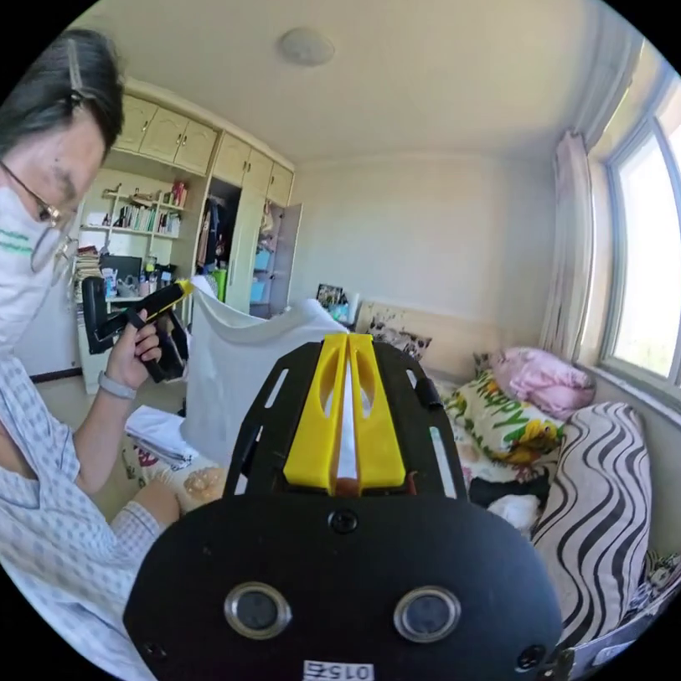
From the camera's viewpoint, the farther of the point at (485, 400) and the point at (327, 172) is the point at (327, 172).
Of the point at (400, 224) and the point at (399, 451), the one sitting further away is the point at (400, 224).
The point at (402, 215) appears at a camera distance of 2.2 m.
The point at (400, 224) lies at a distance from the point at (402, 215) of about 0.1 m.
From the lens, the point at (550, 306) is about 1.5 m away.
Looking through the camera, the point at (530, 360) is about 1.1 m away.
A string stretched from the point at (530, 360) to the point at (399, 451) would measure 1.5 m.
